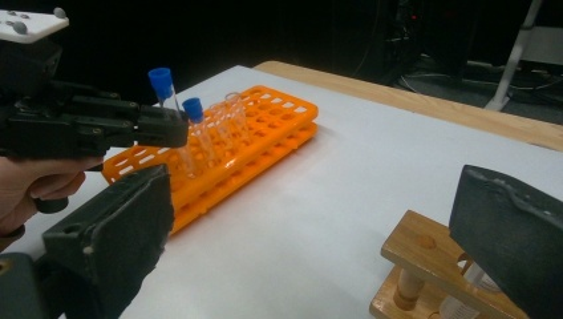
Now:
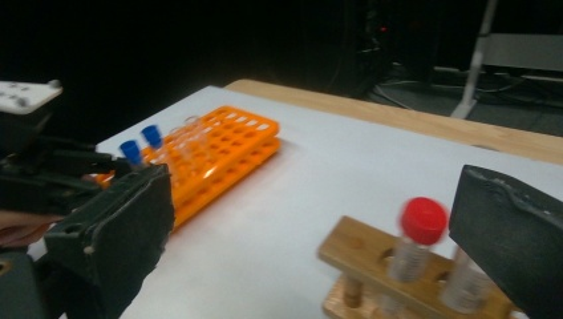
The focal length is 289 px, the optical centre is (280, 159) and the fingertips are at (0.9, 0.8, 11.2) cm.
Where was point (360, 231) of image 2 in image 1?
[430, 229]
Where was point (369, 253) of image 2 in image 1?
[444, 254]
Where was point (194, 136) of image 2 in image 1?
[230, 114]
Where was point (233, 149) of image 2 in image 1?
[269, 131]
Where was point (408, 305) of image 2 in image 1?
[482, 312]
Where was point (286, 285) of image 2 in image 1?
[327, 279]
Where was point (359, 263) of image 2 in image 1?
[431, 265]
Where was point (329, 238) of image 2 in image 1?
[395, 234]
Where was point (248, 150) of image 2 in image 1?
[285, 134]
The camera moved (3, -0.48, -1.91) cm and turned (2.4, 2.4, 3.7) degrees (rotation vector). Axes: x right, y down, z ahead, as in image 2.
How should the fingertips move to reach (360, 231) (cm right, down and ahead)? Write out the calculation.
In image 1: (430, 229)
Lens distortion: small
With the camera's turn undone = (430, 229) rotated by (-2.4, -2.4, -3.7) degrees = (421, 231)
Disparity in x = 421 - 360 = 61 px
Pixels from centre = 421 - 280 = 141 px
Depth = (focal length * move right - pixels from centre * move ahead) / disparity = (289 * 3 - 141 * (-1.91)) / 61 = (867 - (-269.31)) / 61 = 1136.31 / 61 = 18.6 cm
Right of the camera = (x - centre x) * depth / focal length = (360 - 280) * 18.6 / 289 = 5.1 cm
Down from the camera = (y - centre y) * depth / focal length = (231 - 159) * 18.6 / 289 = 4.6 cm
Offset = (right, down, depth) - fingertips = (5.1, 4.6, 18.6) - (0.9, 0.8, 11.2) = (4.2, 3.8, 7.4) cm
If I closed now, would that point be between the fingertips? no
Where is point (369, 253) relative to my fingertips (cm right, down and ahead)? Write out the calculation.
In image 1: (444, 254)
Lens distortion: small
With the camera's turn undone = (444, 254) rotated by (-2.4, -2.4, -3.7) degrees = (437, 255)
Disparity in x = 437 - 369 = 68 px
Pixels from centre = 437 - 280 = 157 px
Depth = (focal length * move right - pixels from centre * move ahead) / disparity = (289 * 3 - 157 * (-1.91)) / 68 = (867 - (-299.87)) / 68 = 1166.87 / 68 = 17.2 cm
Right of the camera = (x - centre x) * depth / focal length = (369 - 280) * 17.2 / 289 = 5.3 cm
Down from the camera = (y - centre y) * depth / focal length = (253 - 159) * 17.2 / 289 = 5.6 cm
Offset = (right, down, depth) - fingertips = (5.3, 5.6, 17.2) - (0.9, 0.8, 11.2) = (4.4, 4.8, 6.0) cm
If I closed now, would that point be between the fingertips? no
